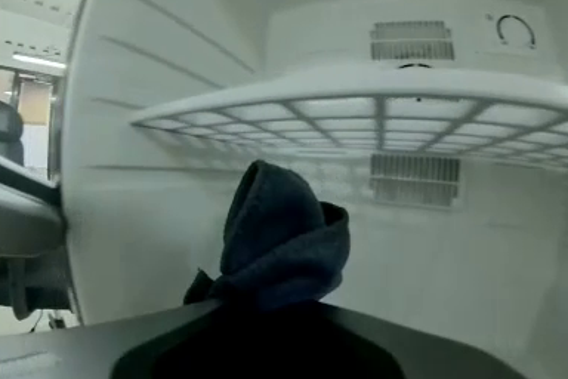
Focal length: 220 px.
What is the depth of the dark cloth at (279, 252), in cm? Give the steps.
Real span: about 6.0 cm
Endpoints: (252, 309), (311, 188)
Apparent span = sqrt((311 - 252)^2 + (309 - 188)^2) = 135 px
Distance from the camera = focal length * real span / apparent span = 220 * 6.0 / 135 = 9.8 cm
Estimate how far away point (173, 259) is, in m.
0.169
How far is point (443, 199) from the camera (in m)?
0.186
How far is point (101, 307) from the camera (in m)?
0.116
